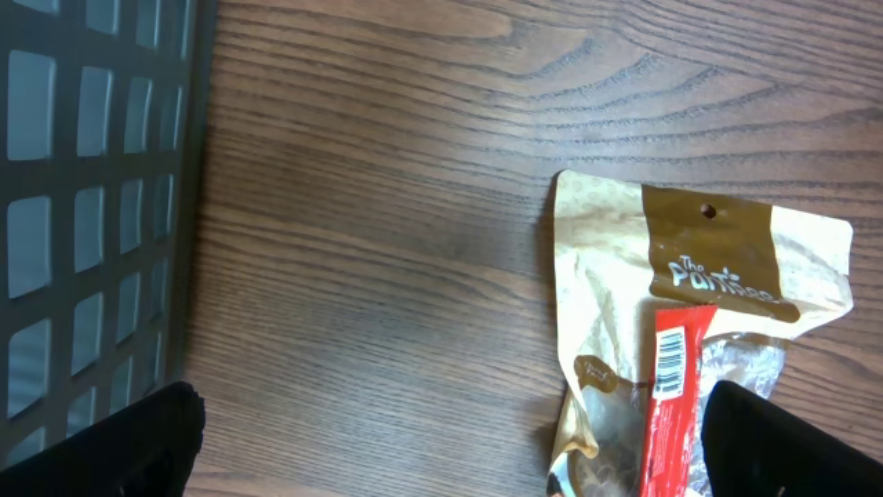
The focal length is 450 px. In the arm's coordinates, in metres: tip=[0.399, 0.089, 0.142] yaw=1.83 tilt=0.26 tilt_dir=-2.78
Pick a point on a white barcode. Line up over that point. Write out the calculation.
White barcode: at (669, 338)
Where the gripper would land: (448, 257)
Offset right in the picture ≈ 0.102 m
Offset up in the picture ≈ -0.028 m
Picture right, in the arm's axes = (cos(yaw), sin(yaw)) = (cos(1.83), sin(1.83)) = (-0.256, 0.967)
Picture up, in the arm's axes = (-sin(yaw), cos(yaw)) = (-0.967, -0.256)
Move = offset right × picture right + offset up × picture up = 0.102 × (-0.256, 0.967) + (-0.028) × (-0.967, -0.256) = (0.001, 0.106) m
New position = tip + move = (0.399, 0.089) + (0.001, 0.106) = (0.400, 0.195) m
Length of the move = √(0.001² + 0.106²) = 0.106 m
Lined up already (within 0.02 m)? 0.106 ≥ 0.02, so no
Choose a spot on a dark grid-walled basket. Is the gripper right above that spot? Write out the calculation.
Dark grid-walled basket: at (105, 61)
Where the gripper would land: (448, 257)
Offset right in the picture ≈ -0.106 m
Offset up in the picture ≈ 0.081 m
Picture right, in the arm's axes = (cos(yaw), sin(yaw)) = (cos(1.83), sin(1.83)) = (-0.256, 0.967)
Picture up, in the arm's axes = (-sin(yaw), cos(yaw)) = (-0.967, -0.256)
Move = offset right × picture right + offset up × picture up = -0.106 × (-0.256, 0.967) + 0.081 × (-0.967, -0.256) = (-0.051, -0.123) m
New position = tip + move = (0.399, 0.089) + (-0.051, -0.123) = (0.348, -0.034) m
Length of the move = √((-0.051)² + (-0.123)²) = 0.133 m
Lined up (within 0.02 m)? 0.133 ≥ 0.02, so no
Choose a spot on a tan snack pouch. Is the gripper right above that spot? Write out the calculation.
Tan snack pouch: at (660, 247)
Where the gripper would land: (448, 257)
Offset right in the picture ≈ 0.102 m
Offset up in the picture ≈ 0.011 m
Picture right, in the arm's axes = (cos(yaw), sin(yaw)) = (cos(1.83), sin(1.83)) = (-0.256, 0.967)
Picture up, in the arm's axes = (-sin(yaw), cos(yaw)) = (-0.967, -0.256)
Move = offset right × picture right + offset up × picture up = 0.102 × (-0.256, 0.967) + 0.011 × (-0.967, -0.256) = (-0.037, 0.096) m
New position = tip + move = (0.399, 0.089) + (-0.037, 0.096) = (0.362, 0.185) m
Length of the move = √((-0.037)² + 0.096²) = 0.103 m
Lined up (within 0.02 m)? 0.103 ≥ 0.02, so no
